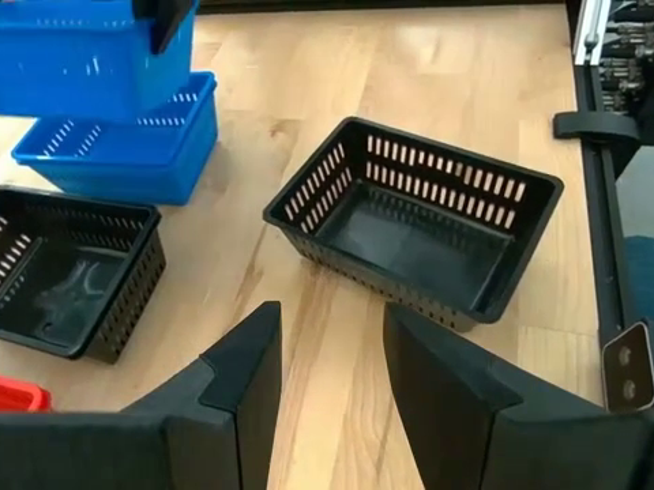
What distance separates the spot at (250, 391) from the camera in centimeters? 6.9
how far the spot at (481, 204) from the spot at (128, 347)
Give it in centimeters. 26.7
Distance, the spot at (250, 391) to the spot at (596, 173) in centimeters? 36.4
